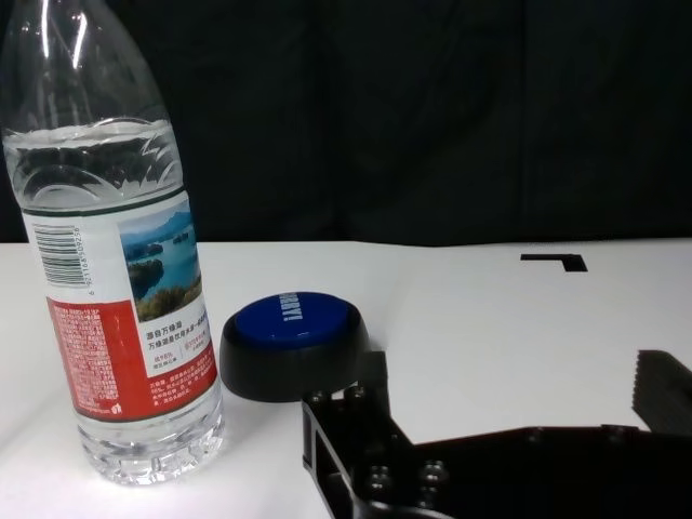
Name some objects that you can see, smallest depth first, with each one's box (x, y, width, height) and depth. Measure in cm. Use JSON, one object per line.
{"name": "clear plastic water bottle", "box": [0, 0, 223, 484], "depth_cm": 23.7}
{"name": "blue push button", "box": [235, 292, 114, 58], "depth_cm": 35.7}

